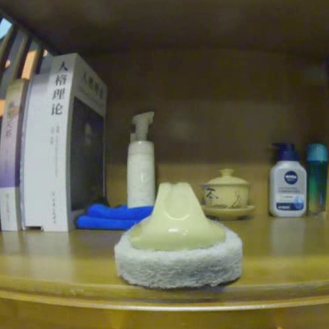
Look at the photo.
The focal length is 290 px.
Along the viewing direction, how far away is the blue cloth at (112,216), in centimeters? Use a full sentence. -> From the lens, the blue cloth at (112,216) is about 34.2 cm away.
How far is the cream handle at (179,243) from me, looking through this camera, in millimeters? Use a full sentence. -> The distance between the lens and the cream handle at (179,243) is 134 mm.
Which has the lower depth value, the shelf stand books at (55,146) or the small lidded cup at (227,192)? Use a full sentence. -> Between the shelf stand books at (55,146) and the small lidded cup at (227,192), the one more in the foreground is the shelf stand books.
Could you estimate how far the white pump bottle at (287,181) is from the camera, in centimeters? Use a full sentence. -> The distance from the camera to the white pump bottle at (287,181) is 43.0 cm.
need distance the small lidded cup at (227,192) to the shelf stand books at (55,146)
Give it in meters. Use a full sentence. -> The distance of the small lidded cup at (227,192) from the shelf stand books at (55,146) is about 0.243 m.
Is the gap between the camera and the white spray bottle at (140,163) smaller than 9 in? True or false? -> false
